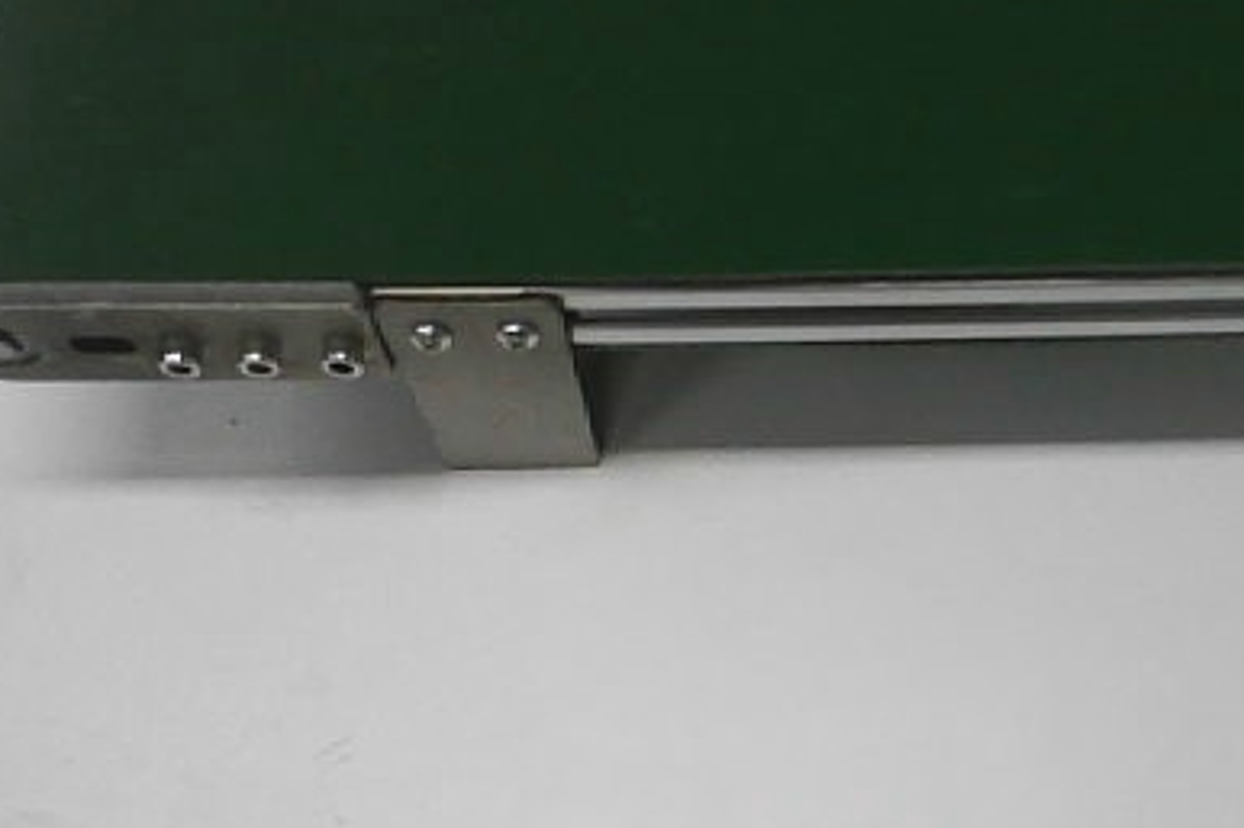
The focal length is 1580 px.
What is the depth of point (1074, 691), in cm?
33.7
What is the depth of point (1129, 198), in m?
0.297
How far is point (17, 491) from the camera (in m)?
0.343
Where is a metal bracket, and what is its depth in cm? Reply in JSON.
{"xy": [485, 381], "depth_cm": 31.0}
